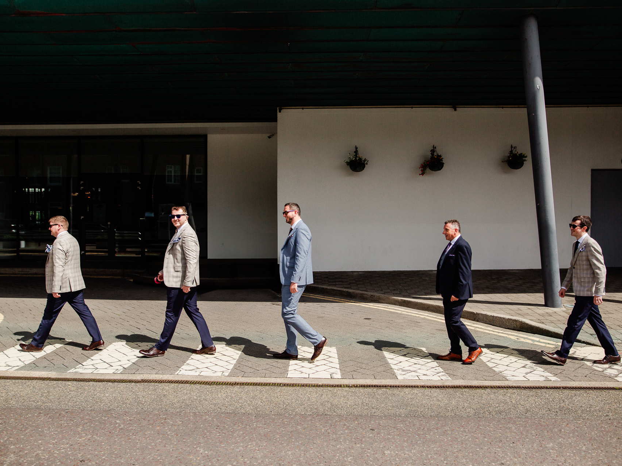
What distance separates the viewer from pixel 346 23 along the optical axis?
779cm

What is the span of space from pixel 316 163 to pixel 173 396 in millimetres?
9102

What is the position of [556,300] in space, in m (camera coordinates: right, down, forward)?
(4.12, 1.13, 8.05)

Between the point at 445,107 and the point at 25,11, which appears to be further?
the point at 445,107

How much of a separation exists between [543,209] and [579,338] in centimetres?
251

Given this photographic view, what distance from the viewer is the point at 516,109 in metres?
12.8

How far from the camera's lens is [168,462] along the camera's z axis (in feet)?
10.4

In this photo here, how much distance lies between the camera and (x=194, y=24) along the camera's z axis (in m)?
7.75

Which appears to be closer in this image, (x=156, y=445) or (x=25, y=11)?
(x=156, y=445)

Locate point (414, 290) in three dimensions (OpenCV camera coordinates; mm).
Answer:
(2100, 1177, 9755)

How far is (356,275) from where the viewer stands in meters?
12.1

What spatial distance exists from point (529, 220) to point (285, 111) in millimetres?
7115

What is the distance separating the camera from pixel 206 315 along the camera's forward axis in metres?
8.05

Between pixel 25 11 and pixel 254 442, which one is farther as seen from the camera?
pixel 25 11

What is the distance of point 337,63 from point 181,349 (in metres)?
6.41

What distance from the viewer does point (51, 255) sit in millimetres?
5619

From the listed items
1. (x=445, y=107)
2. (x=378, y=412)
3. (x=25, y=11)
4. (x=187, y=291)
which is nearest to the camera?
(x=378, y=412)

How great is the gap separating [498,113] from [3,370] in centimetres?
1223

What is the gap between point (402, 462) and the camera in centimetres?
319

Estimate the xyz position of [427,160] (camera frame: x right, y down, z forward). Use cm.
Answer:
(307, -190, 1260)

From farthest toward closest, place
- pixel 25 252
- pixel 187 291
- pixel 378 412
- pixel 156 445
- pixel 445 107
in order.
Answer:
pixel 25 252
pixel 445 107
pixel 187 291
pixel 378 412
pixel 156 445

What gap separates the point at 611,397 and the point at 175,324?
4.49 m

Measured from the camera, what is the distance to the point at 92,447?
3.34 metres
